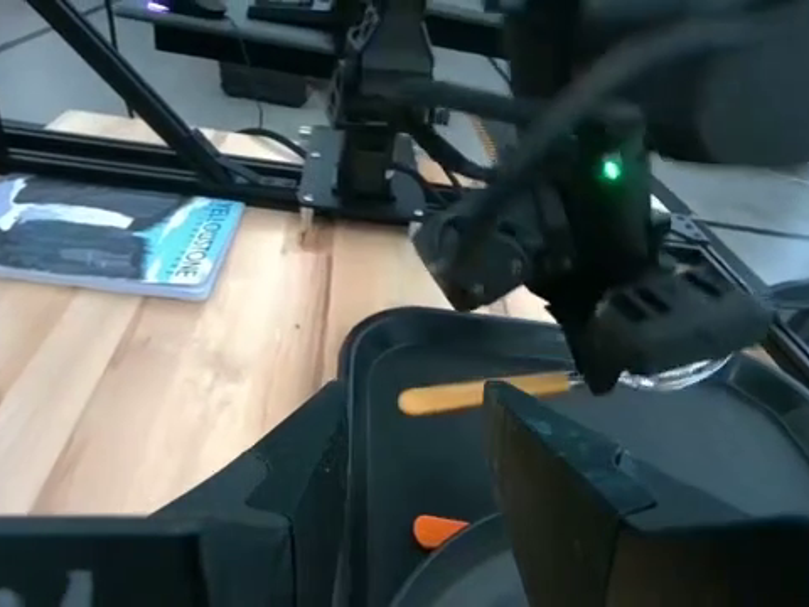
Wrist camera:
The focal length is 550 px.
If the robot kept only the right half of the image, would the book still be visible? No
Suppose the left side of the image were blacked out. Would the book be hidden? Yes
